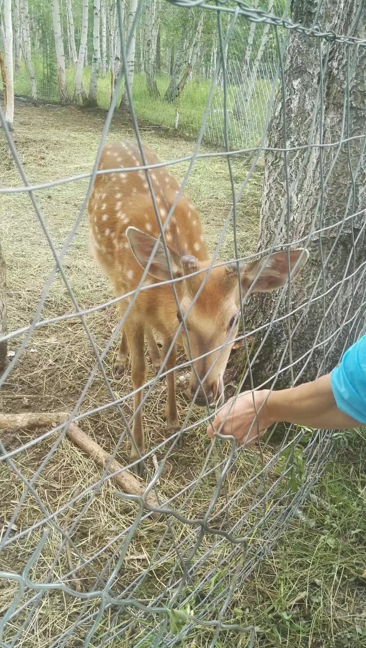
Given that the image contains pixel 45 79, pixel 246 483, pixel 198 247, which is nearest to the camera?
pixel 246 483

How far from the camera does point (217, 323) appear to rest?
7.20ft

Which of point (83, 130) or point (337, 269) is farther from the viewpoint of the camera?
point (83, 130)

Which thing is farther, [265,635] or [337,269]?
[337,269]

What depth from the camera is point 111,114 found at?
835 millimetres

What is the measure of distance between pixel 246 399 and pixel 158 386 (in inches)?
68.4

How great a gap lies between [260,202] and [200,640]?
601 centimetres

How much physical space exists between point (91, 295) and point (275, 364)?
85.5 inches

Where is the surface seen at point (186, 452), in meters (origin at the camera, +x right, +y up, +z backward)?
(0.02, -0.78, -2.90)

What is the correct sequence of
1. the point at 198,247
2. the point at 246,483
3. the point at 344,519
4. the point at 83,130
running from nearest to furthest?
1. the point at 246,483
2. the point at 344,519
3. the point at 198,247
4. the point at 83,130

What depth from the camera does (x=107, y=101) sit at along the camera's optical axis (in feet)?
49.5

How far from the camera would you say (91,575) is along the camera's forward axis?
84.3 inches

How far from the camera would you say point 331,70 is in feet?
7.63

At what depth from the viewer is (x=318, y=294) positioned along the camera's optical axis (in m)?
2.67

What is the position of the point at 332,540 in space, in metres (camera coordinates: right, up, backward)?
(0.73, -1.06, -2.32)

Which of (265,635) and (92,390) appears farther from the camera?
(92,390)

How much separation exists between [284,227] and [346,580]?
1948mm

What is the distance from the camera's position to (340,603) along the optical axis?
2113 mm

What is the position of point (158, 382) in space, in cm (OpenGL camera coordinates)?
(-18, -42, -342)

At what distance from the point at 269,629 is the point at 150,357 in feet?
6.76

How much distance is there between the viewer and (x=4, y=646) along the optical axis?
4.25ft

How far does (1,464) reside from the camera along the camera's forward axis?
262cm

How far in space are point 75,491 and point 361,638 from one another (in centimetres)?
148
